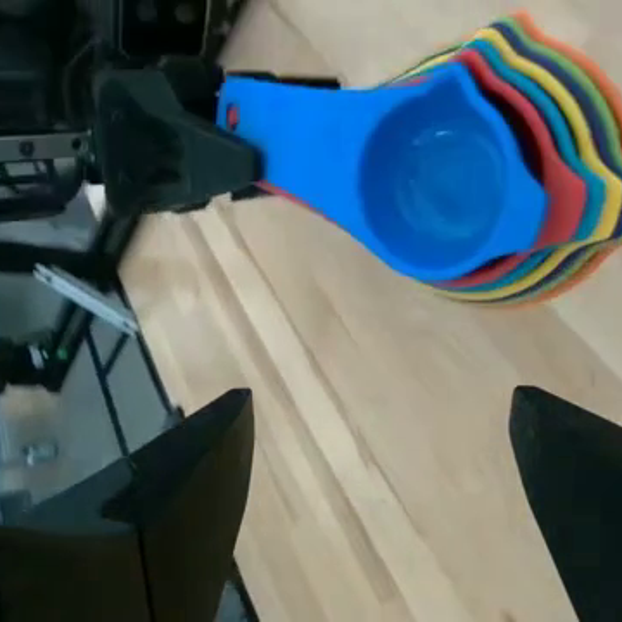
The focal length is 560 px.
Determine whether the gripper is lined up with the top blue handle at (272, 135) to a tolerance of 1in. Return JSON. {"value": false}
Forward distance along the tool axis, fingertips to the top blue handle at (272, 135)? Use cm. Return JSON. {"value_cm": 11.6}
